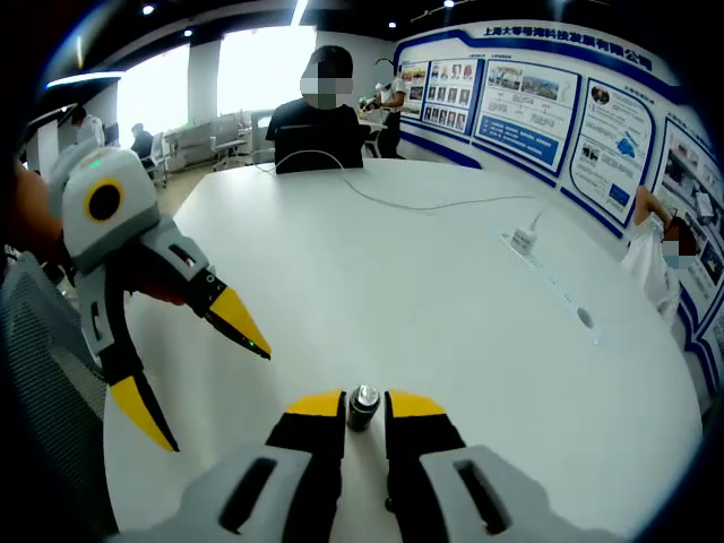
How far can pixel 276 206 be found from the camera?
37.6 centimetres

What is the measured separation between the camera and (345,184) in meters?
0.473

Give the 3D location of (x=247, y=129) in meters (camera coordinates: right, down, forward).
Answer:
(-2.013, -2.539, 3.084)

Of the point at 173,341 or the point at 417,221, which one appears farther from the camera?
the point at 417,221

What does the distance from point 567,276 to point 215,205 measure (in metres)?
0.671

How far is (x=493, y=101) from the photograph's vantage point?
1741 mm

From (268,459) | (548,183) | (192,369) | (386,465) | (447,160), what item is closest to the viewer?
(268,459)

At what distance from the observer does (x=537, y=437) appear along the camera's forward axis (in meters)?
0.131

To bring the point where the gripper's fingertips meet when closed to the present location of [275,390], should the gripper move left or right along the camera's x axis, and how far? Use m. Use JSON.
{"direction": "left", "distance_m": 0.072}

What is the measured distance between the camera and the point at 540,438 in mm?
129

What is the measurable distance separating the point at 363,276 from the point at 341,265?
0.031 m

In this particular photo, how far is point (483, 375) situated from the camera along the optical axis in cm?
18.1

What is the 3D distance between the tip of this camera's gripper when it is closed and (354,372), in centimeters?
5.4

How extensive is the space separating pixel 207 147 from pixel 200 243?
4.305 m

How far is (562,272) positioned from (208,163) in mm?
4757

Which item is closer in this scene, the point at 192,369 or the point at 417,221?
the point at 192,369

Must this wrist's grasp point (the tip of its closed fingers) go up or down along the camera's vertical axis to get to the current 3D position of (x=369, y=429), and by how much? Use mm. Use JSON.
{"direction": "down", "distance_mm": 42}

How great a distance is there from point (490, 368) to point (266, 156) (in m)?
1.427

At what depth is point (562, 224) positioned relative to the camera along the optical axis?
55.1 centimetres

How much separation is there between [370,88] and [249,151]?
2.441 meters

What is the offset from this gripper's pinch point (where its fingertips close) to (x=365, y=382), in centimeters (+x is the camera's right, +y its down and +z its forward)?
(-0.4, 1.7, 4.5)

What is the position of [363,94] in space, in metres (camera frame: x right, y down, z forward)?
(-0.047, -3.359, 3.380)

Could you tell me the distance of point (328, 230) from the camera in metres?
0.328

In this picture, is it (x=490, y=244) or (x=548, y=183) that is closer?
(x=490, y=244)

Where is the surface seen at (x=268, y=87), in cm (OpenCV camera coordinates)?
(-166.1, -326.9, 282.5)

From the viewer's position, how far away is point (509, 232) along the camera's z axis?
40.7 centimetres

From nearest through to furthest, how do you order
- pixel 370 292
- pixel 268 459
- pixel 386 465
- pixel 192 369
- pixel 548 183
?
pixel 268 459, pixel 386 465, pixel 192 369, pixel 370 292, pixel 548 183
